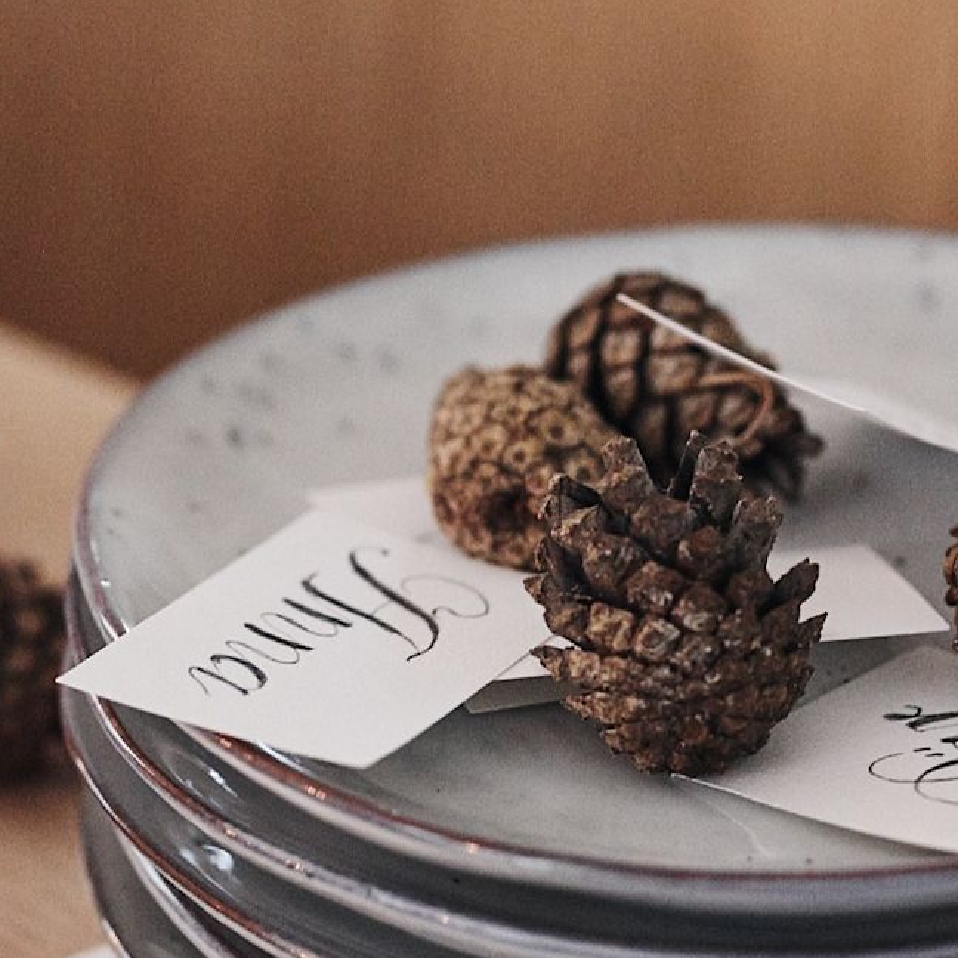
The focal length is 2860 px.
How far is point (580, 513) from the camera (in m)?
0.40
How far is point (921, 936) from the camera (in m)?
0.37
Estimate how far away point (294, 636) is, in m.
0.42
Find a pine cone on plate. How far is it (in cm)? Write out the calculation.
Position in the image: (673, 611)
Edges: (615, 441), (723, 766)
Size in the image = √((723 − 615)² + (766 − 441)²) = 342 px
Actual size ≈ 4.7 cm
Depth = focal length × actual size / size in the image = 2860 × 4.7 / 342 = 39.3 cm
